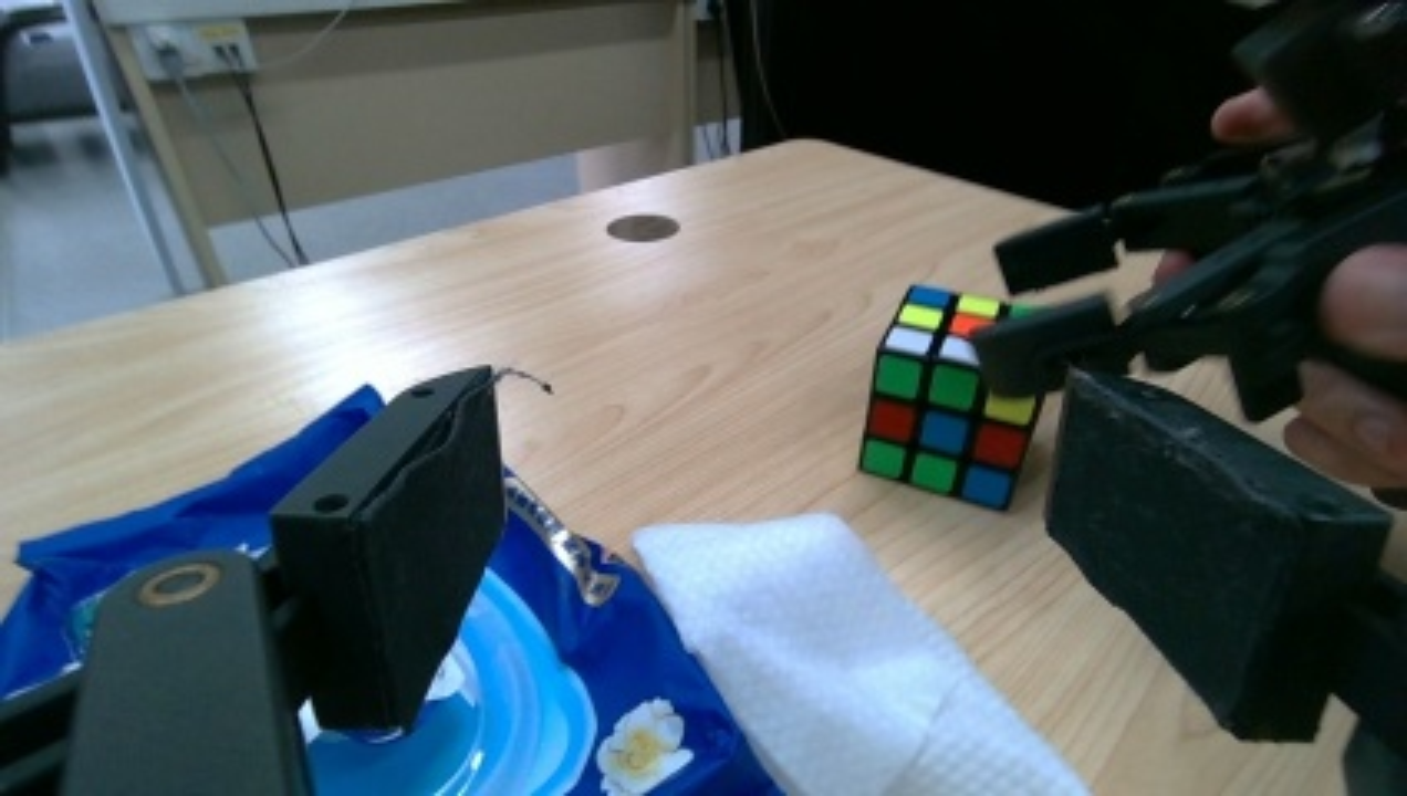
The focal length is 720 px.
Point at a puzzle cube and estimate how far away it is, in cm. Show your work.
Position in the image: (944, 442)
Opposite edges: (931, 489), (979, 296)
Span in pixels = √((979 − 931)² + (489 − 296)²) = 199 px
Physical span ≈ 7.5 cm
Distance = focal length × physical span ÷ span in pixels = 720 × 7.5 ÷ 199 = 27.1 cm
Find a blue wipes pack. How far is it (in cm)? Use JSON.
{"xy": [572, 704], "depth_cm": 17.0}
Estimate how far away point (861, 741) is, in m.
0.157
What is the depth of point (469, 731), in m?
0.156
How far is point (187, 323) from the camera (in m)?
0.376
